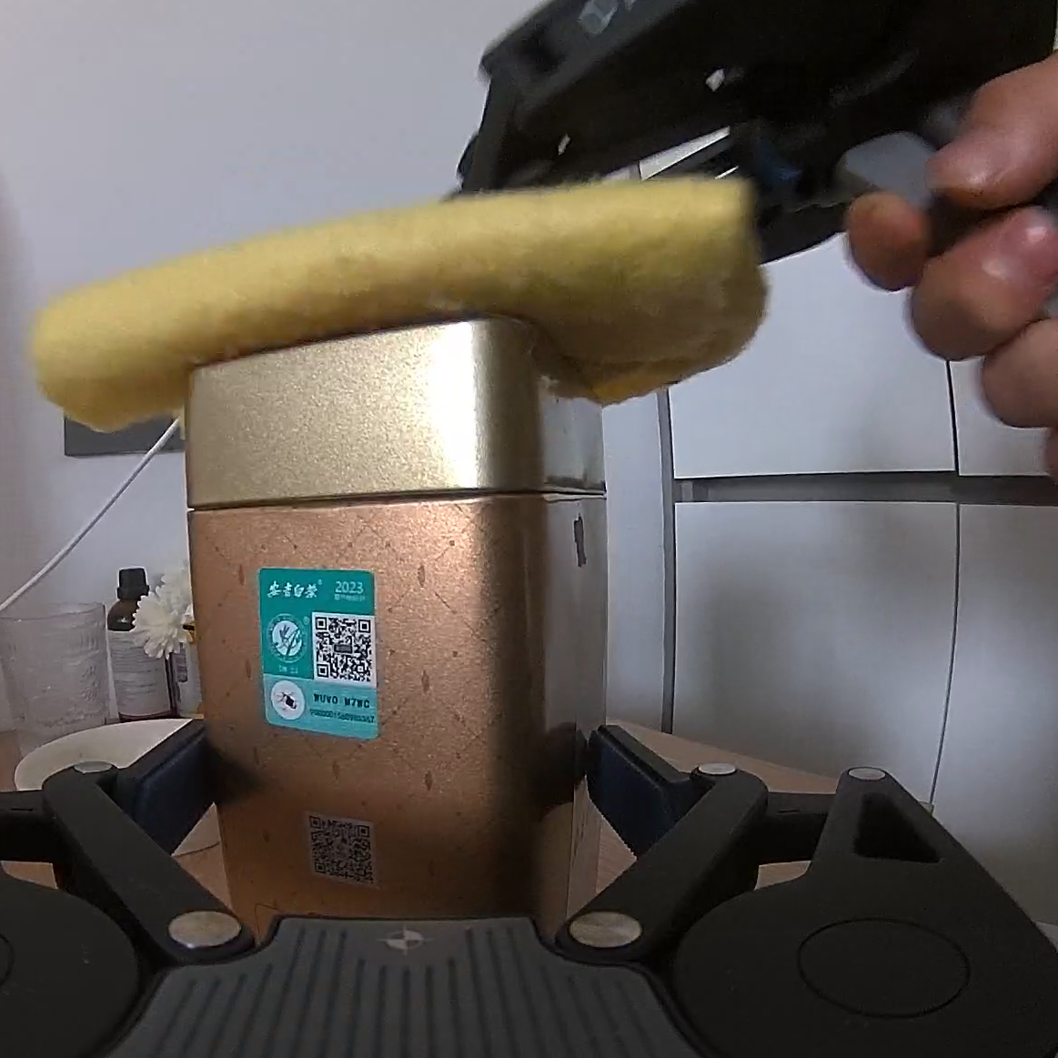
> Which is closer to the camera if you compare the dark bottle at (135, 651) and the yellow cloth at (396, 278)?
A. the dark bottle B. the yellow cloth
B. the yellow cloth
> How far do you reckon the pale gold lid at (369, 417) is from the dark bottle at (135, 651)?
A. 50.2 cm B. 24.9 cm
A. 50.2 cm
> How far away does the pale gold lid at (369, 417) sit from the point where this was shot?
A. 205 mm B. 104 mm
B. 104 mm
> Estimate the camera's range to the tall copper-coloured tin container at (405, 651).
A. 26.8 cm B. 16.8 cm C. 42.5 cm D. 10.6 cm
D. 10.6 cm
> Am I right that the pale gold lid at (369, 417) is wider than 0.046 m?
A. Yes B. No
B. No
